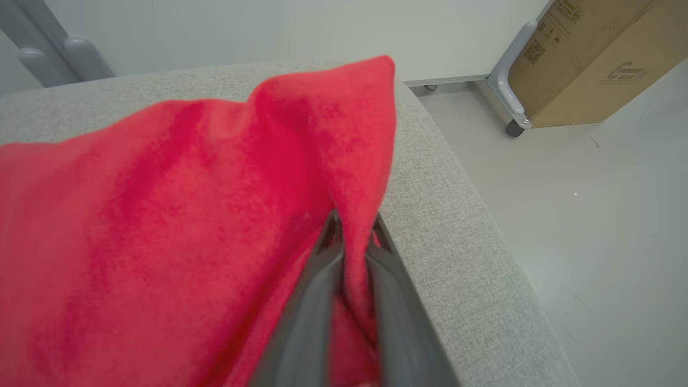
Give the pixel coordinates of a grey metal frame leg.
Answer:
(506, 91)

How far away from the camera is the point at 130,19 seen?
395mm

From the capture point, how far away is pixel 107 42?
40.9 cm

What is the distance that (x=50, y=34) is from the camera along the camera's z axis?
36.3 centimetres

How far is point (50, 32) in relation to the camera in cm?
36.1

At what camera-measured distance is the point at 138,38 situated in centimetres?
42.3

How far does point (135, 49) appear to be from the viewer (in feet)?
1.420

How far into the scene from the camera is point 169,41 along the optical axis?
0.439 metres

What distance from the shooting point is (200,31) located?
0.441m

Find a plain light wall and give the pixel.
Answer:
[269,27]

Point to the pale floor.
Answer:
[591, 225]
